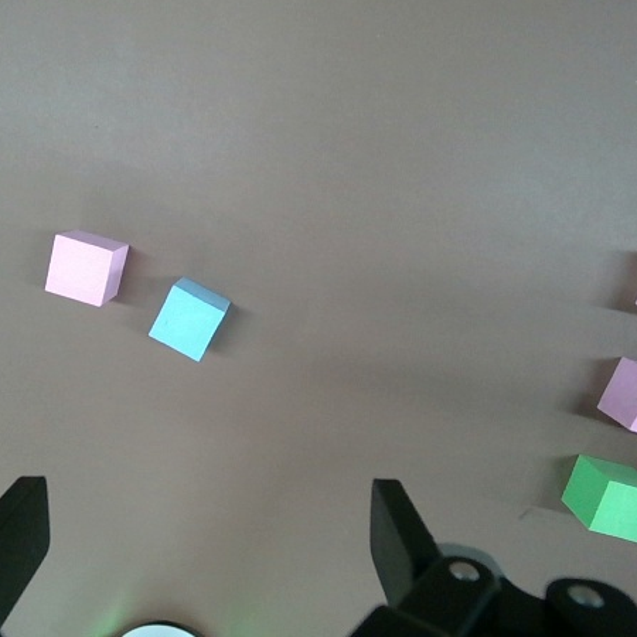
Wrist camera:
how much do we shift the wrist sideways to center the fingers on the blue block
Left: 1.7 in.
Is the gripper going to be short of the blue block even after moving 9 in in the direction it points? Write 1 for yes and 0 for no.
1
